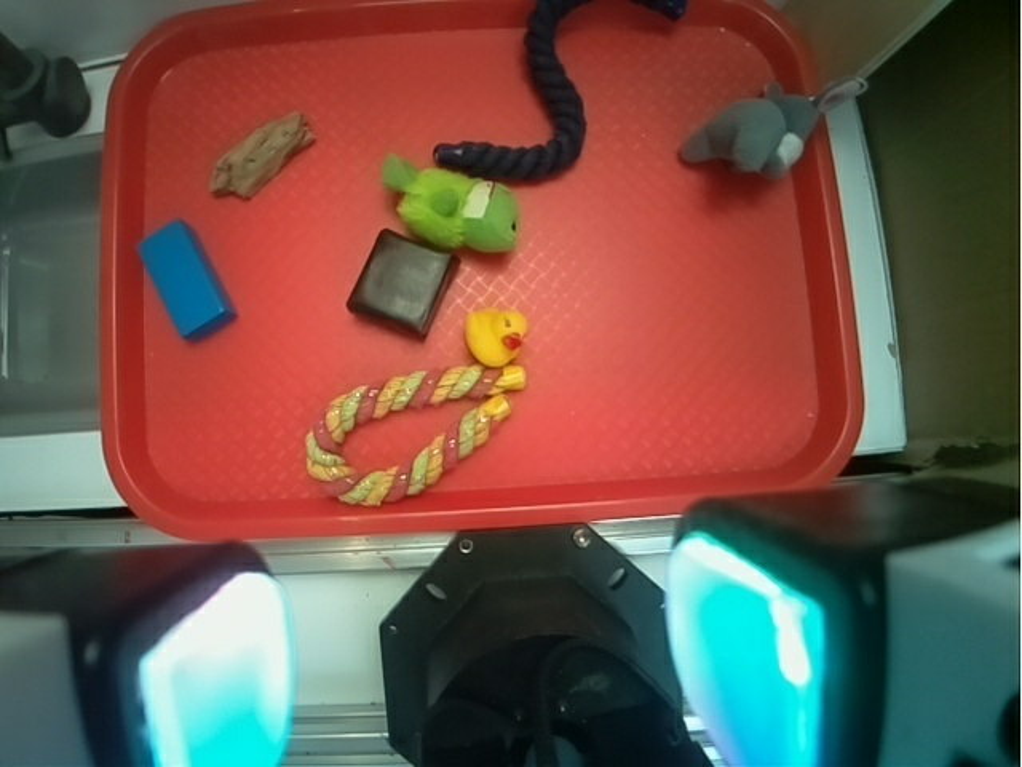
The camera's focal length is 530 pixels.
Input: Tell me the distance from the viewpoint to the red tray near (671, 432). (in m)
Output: Around 0.291 meters
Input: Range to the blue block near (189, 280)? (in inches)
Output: Around 11.0 inches
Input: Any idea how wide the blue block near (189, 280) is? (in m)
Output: Around 0.033 meters
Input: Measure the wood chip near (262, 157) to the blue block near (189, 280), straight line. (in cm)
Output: Around 7.9 centimeters
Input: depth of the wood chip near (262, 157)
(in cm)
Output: Around 28.5 centimeters
